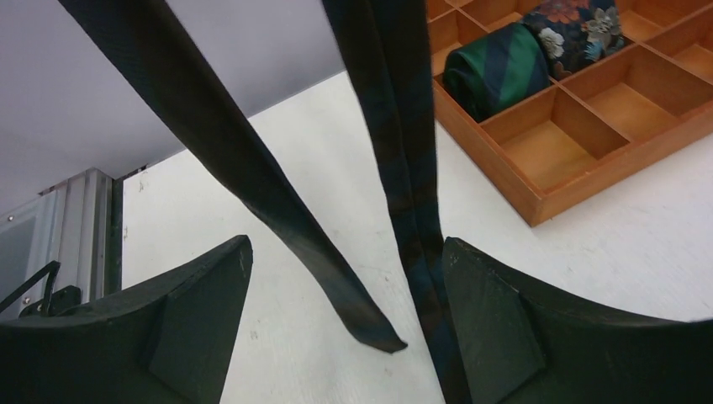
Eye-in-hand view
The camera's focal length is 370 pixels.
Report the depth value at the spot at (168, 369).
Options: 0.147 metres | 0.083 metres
0.083 metres
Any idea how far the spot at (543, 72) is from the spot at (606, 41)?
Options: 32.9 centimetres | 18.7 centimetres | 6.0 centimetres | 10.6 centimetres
6.0 centimetres
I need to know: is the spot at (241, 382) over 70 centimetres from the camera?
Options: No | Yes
No
